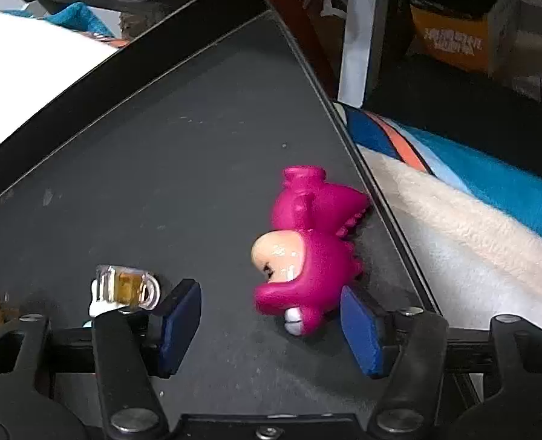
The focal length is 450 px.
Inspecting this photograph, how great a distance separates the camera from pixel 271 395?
17.8 centimetres

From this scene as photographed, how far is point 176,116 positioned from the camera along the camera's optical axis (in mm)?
238

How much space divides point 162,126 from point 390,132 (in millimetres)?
123

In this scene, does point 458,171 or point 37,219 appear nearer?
point 458,171

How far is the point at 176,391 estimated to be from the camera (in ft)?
0.636

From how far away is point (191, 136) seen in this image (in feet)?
0.756

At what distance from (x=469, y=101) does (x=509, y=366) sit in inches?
17.26

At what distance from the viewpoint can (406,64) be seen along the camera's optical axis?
0.507 metres

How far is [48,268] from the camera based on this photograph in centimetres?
24.9

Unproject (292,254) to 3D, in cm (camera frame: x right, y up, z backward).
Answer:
(0.7, -1.2, -15.6)

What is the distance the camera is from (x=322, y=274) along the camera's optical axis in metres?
0.151

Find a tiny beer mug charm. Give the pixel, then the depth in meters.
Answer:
(126, 285), 0.201 meters

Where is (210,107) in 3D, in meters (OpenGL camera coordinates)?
(-0.032, 0.059, -0.231)

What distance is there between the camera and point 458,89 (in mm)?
455

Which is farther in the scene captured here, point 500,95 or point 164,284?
point 500,95

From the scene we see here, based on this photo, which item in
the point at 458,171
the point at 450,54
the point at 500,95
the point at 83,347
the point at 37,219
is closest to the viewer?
the point at 83,347

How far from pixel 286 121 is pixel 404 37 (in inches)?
17.06

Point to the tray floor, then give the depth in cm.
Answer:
(166, 158), 23.3 cm

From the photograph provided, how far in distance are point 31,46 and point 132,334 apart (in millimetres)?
389
